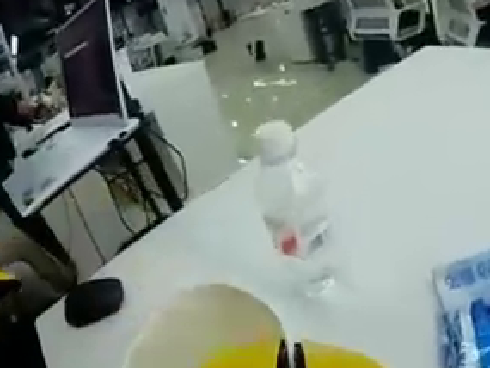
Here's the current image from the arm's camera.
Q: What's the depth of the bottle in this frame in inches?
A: 11.7
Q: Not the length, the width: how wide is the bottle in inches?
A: 2.1
